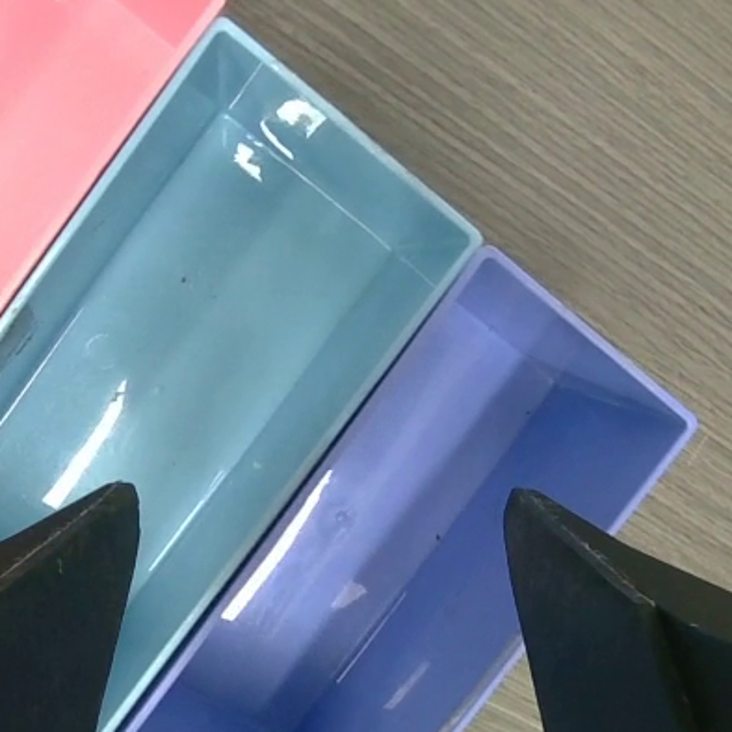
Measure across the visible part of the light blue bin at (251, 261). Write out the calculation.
True size ≈ 7.3 cm
Edge pixels: (5, 312), (276, 515)
Size in the image = √((276 - 5)² + (515 - 312)²) = 339 px
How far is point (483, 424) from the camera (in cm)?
24.6
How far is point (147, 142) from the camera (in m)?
0.158
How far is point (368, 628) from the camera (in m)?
0.253
